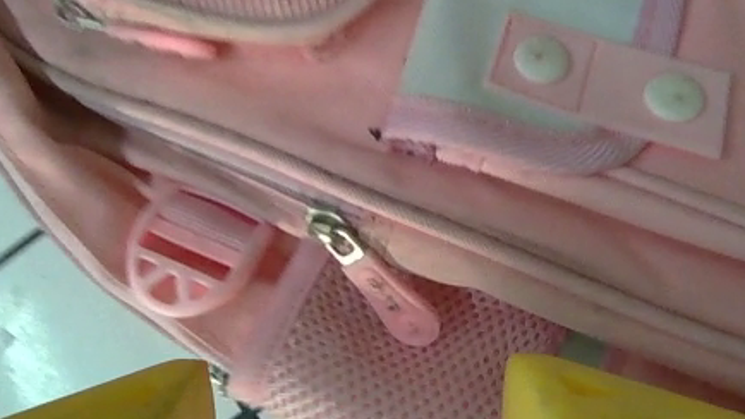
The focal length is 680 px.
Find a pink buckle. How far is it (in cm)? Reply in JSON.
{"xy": [196, 249], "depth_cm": 17.8}
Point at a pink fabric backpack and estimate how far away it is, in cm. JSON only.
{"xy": [411, 52], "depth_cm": 17.6}
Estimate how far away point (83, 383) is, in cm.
23.1
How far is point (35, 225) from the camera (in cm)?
25.4
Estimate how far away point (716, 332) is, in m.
0.153
